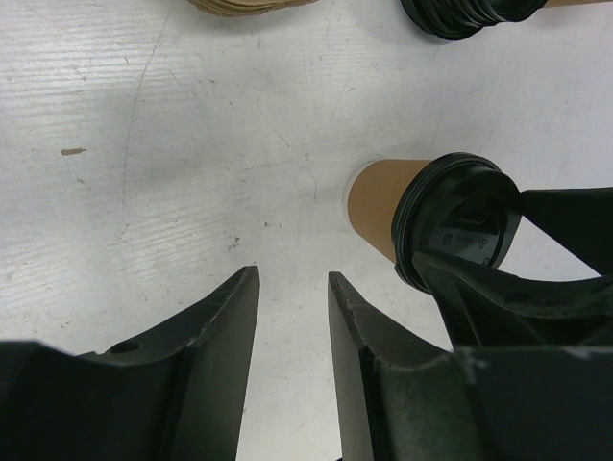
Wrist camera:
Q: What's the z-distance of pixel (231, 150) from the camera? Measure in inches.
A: Approximately 9.9 inches.
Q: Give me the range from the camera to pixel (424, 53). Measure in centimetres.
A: Its depth is about 29.1 centimetres.
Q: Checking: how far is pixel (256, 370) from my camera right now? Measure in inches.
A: I'd say 12.2 inches.
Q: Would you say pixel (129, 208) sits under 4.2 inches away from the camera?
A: No
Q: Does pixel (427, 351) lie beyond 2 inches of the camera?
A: Yes
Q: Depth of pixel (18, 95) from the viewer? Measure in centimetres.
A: Around 19.5 centimetres.
